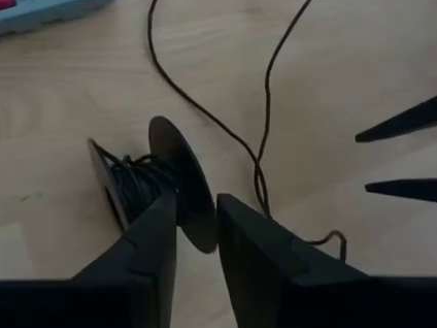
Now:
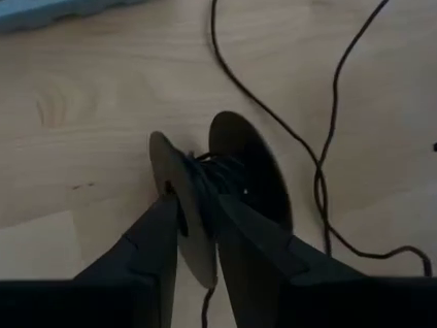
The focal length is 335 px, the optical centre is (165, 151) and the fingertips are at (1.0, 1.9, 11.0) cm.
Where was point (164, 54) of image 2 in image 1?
[103, 65]
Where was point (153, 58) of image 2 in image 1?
[92, 70]
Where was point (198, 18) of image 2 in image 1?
[136, 29]
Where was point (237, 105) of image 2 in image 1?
[177, 110]
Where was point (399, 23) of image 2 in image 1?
[324, 26]
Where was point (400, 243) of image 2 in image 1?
[330, 229]
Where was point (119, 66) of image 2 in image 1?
[59, 79]
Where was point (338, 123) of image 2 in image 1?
[272, 121]
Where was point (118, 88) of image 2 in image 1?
[59, 100]
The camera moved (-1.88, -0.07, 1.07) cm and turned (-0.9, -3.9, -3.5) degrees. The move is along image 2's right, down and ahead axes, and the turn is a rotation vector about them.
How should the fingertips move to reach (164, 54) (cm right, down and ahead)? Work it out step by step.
Match in image 1: (103, 65)
Lens distortion: small
Without the rotation = (103, 65) rotated by (0.9, 3.9, 3.5) degrees = (132, 57)
Disparity in x = 132 − 164 = -32 px
Pixels from centre = 132 − 165 = -33 px
Depth = (focal length × move right − pixels from centre × move ahead) / disparity = (335 × (-1.88) − (-33) × 1.07) / (-32) = (-629.8 − (-35.31)) / (-32) = -594.49 / (-32) = 18.6 cm
Right of the camera = (x − centre x) × depth / focal length = (164 − 165) × 18.6 / 335 = -0.1 cm
Down from the camera = (y − centre y) × depth / focal length = (54 − 151) × 18.6 / 335 = -5.4 cm
From the fingertips = (right, down, depth) − fingertips = (-0.1, -5.4, 18.6) − (1.0, 1.9, 11.0) = (-1.1, -7.3, 7.6) cm
Is that point where the fingertips would close? no
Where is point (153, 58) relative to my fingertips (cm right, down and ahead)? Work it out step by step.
Match in image 1: (92, 70)
Lens distortion: small
Without the rotation = (92, 70) rotated by (0.9, 3.9, 3.5) degrees = (120, 62)
Disparity in x = 120 − 153 = -33 px
Pixels from centre = 120 − 165 = -45 px
Depth = (focal length × move right − pixels from centre × move ahead) / disparity = (335 × (-1.88) − (-45) × 1.07) / (-33) = (-629.8 − (-48.15)) / (-33) = -581.65 / (-33) = 17.6 cm
Right of the camera = (x − centre x) × depth / focal length = (153 − 165) × 17.6 / 335 = -0.6 cm
Down from the camera = (y − centre y) × depth / focal length = (58 − 151) × 17.6 / 335 = -4.9 cm
From the fingertips = (right, down, depth) − fingertips = (-0.6, -4.9, 17.6) − (1.0, 1.9, 11.0) = (-1.6, -6.8, 6.6) cm
Is that point where the fingertips would close? no
